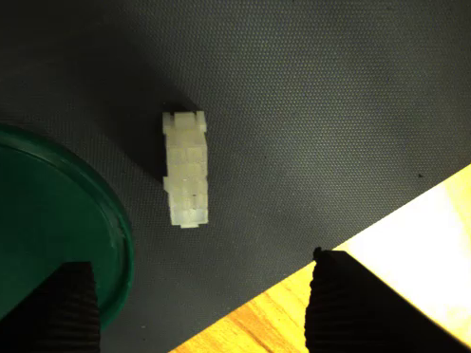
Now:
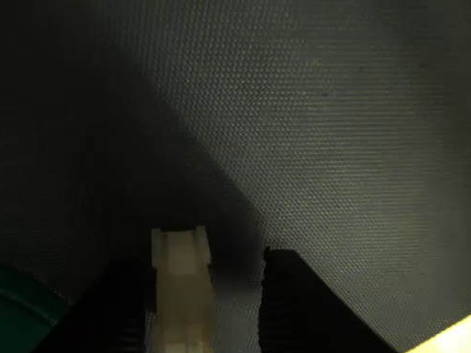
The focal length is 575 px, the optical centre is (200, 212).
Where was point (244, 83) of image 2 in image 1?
out of view
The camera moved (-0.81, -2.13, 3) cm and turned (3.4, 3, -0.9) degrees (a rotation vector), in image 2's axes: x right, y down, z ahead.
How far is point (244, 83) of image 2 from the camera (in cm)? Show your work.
Match in image 1: out of view, so can't triangulate
Estimated depth: about 12.1 cm
